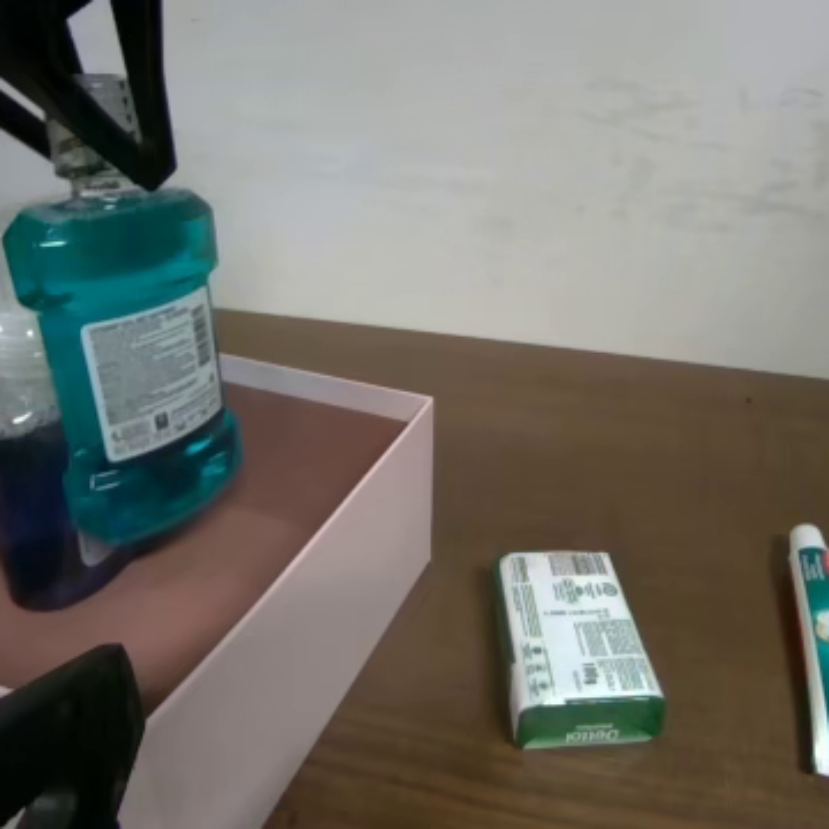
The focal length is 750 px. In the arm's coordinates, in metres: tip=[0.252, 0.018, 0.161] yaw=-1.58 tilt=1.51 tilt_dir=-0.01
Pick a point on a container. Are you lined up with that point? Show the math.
Container: pixel (353, 553)
Where the gripper would land if lowered vertically: below the image
Error right in the image ~ -0.047 m
Error up in the image ~ 0.154 m
Image right, in the arm's axes = (cos(yaw), sin(yaw)) = (cos(-1.58), sin(-1.58)) = (-0.009, -1.000)
Image up, in the arm's axes = (-sin(yaw), cos(yaw)) = (1.000, -0.009)
Move = error right * image right + error up * image up = -0.047 * (-0.009, -1.000) + 0.154 * (1.000, -0.009) = (0.154, 0.046) m
Goal = tip + move = (0.252, 0.018) + (0.154, 0.046) = (0.406, 0.064) m
Length of the move = sqrt(0.154**2 + 0.046**2) = 0.161 m
Lined up (within 0.02 m)? 0.161 >= 0.02, so no
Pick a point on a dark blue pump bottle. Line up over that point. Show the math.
Dark blue pump bottle: pixel (28, 498)
Where the gripper would land if lowered vertically: below the image
Error right in the image ~ -0.186 m
Error up in the image ~ 0.181 m
Image right, in the arm's axes = (cos(yaw), sin(yaw)) = (cos(-1.58), sin(-1.58)) = (-0.009, -1.000)
Image up, in the arm's axes = (-sin(yaw), cos(yaw)) = (1.000, -0.009)
Move = error right * image right + error up * image up = -0.186 * (-0.009, -1.000) + 0.181 * (1.000, -0.009) = (0.183, 0.184) m
Goal = tip + move = (0.252, 0.018) + (0.183, 0.184) = (0.435, 0.202) m
Length of the move = sqrt(0.183**2 + 0.184**2) = 0.260 m
Lined up already (within 0.02 m)? 0.260 >= 0.02, so no
